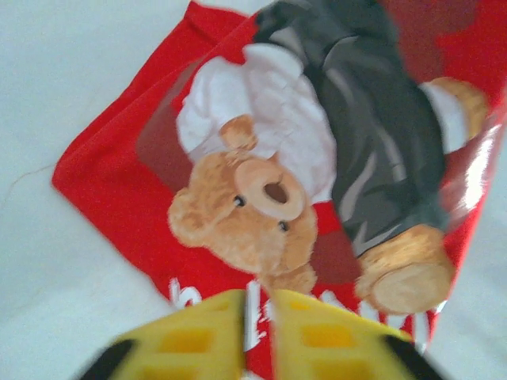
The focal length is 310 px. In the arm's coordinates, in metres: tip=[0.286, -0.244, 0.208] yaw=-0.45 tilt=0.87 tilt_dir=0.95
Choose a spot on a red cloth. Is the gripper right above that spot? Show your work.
Red cloth: at (101, 176)
Where the gripper would land: (217, 318)
Offset right in the picture ≈ -0.114 m
Offset up in the picture ≈ 0.123 m
Picture right, in the arm's axes = (cos(yaw), sin(yaw)) = (cos(-0.45), sin(-0.45)) = (0.900, -0.435)
Picture up, in the arm's axes = (-sin(yaw), cos(yaw)) = (0.435, 0.900)
Move = offset right × picture right + offset up × picture up = -0.114 × (0.900, -0.435) + 0.123 × (0.435, 0.900) = (-0.049, 0.160) m
Goal = tip + move = (0.286, -0.244) + (-0.049, 0.160) = (0.237, -0.084) m
Distance to move = √((-0.049)² + 0.160²) = 0.167 m
Lined up (within 0.02 m)? 0.167 ≥ 0.02, so no
